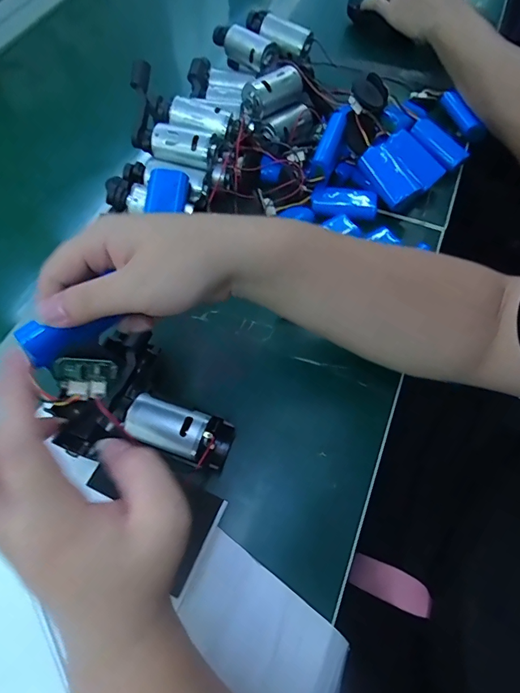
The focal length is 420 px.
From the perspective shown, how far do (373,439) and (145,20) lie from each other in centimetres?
226.9

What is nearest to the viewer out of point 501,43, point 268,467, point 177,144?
point 268,467

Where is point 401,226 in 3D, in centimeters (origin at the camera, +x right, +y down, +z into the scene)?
(15.2, -12.8, 44.8)

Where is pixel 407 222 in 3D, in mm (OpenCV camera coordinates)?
(158, -133, 446)

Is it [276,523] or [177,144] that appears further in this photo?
[177,144]

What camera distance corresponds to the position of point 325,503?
319 mm

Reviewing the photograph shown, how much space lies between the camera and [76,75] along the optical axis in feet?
3.10

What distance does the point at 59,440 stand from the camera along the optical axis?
316 millimetres

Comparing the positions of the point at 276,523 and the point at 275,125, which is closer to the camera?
the point at 276,523

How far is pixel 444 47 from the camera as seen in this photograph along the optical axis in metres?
0.52

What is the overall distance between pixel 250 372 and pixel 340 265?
12.5cm

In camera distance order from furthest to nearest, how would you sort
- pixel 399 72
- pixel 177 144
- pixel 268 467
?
pixel 399 72
pixel 177 144
pixel 268 467

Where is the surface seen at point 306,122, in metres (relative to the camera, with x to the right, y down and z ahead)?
(0.051, -0.245, 0.457)

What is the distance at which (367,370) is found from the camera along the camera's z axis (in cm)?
36.1

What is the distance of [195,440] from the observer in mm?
301

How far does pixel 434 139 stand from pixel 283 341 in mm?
295

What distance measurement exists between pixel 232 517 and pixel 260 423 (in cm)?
7.5

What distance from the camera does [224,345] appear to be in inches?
14.83

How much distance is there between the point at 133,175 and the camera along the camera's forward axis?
41.6 centimetres

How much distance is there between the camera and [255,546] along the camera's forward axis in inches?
11.79

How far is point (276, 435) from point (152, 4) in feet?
7.39

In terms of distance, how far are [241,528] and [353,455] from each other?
0.10 metres

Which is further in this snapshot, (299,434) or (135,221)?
(299,434)
